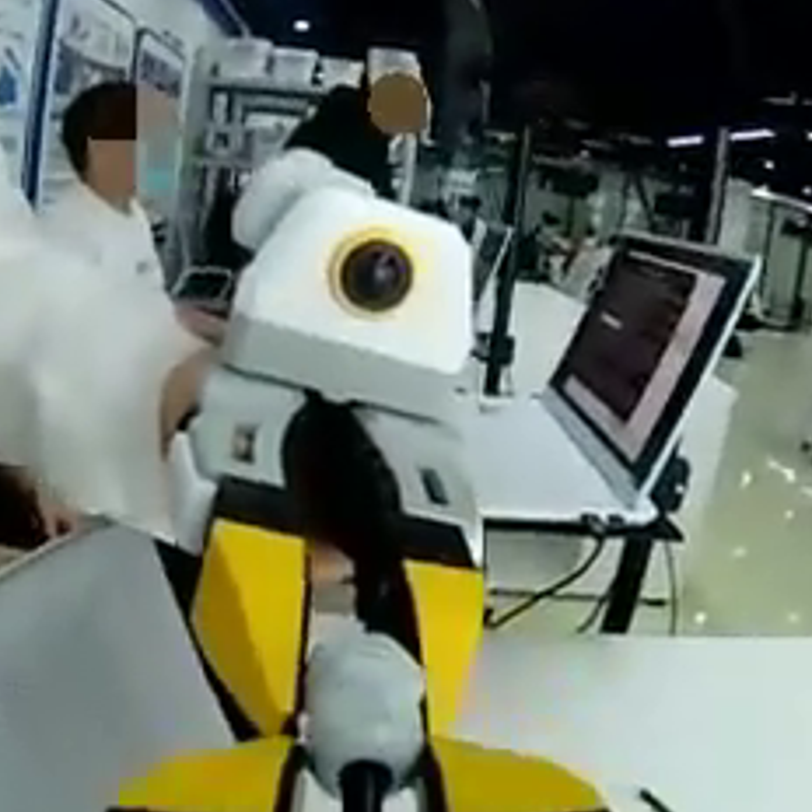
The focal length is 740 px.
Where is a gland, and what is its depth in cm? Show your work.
Position in the image: (365, 701)
Edges: (306, 704), (422, 711)
Apparent size = sqrt((422 - 306)^2 + (711 - 704)^2) = 116 px
Real size: about 2.0 cm
Depth = focal length * real size / apparent size = 740 * 2.0 / 116 = 12.8 cm
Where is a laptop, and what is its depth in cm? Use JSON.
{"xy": [652, 362], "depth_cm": 68.0}
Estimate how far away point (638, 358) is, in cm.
71.1
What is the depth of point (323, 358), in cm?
22.6
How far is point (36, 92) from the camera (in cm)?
223.6
